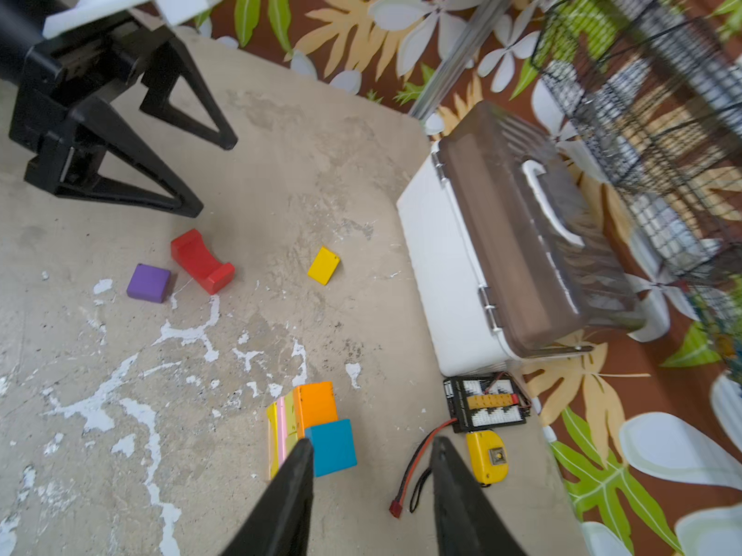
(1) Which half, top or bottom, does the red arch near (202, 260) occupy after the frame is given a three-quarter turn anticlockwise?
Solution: Top
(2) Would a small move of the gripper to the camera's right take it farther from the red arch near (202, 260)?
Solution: Yes
